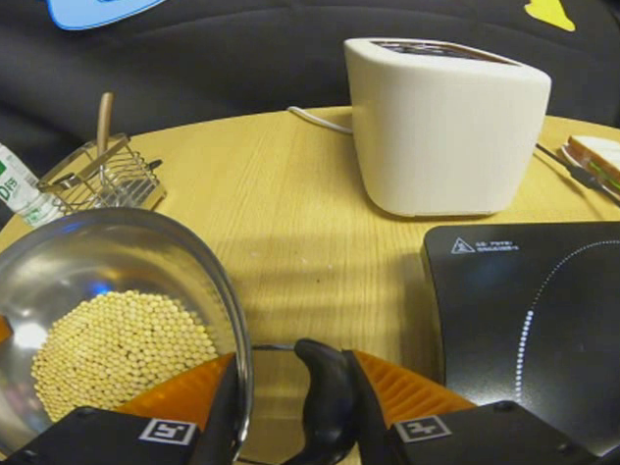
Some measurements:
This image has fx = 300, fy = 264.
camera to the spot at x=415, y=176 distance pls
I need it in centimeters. Its depth is about 20 centimeters.
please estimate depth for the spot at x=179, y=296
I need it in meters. About 0.19 meters.
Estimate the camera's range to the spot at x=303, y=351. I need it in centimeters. The depth is 13 centimeters.
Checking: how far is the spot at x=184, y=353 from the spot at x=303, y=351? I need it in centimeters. Roughly 9 centimeters in a straight line.
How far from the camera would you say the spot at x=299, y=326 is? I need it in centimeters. Approximately 19 centimeters.
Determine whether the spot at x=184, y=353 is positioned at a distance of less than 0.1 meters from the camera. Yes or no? no
